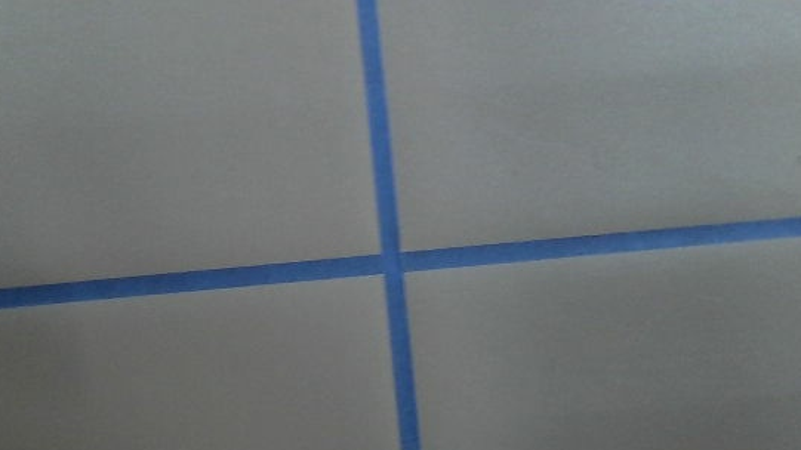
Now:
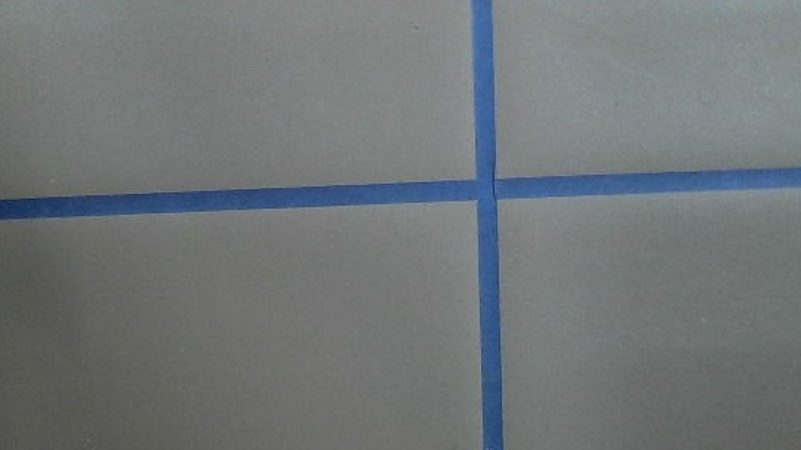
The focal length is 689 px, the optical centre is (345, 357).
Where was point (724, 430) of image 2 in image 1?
out of view
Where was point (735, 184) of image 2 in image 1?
[637, 245]
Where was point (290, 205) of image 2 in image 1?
[198, 288]
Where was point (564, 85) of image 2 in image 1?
[462, 157]
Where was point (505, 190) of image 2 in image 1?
[410, 262]
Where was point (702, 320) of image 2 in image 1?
[615, 381]
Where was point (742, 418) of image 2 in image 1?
out of view
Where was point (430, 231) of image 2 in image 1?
[339, 307]
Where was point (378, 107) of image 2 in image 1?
[280, 188]
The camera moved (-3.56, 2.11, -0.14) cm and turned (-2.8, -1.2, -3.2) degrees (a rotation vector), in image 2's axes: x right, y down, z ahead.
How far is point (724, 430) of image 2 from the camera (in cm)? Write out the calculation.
Match in image 1: out of view, so can't triangulate
Depth by eye ≈ 34.0 cm
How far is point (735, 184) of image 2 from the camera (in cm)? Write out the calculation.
Match in image 1: (637, 245)
Lens distortion: small
Corrected for the turn = (637, 245) rotated by (2.8, 1.2, 3.2) degrees = (664, 226)
Shift in x = 664 − 735 = -71 px
Pixels from centre = 664 − 345 = 319 px
Depth = (focal length × move right − pixels from centre × move ahead) ÷ shift = (689 × (-3.56) − 319 × (-0.14)) ÷ (-71) = (-2452.84 − (-44.66)) ÷ (-71) = -2408.18 ÷ (-71) = 33.9 cm
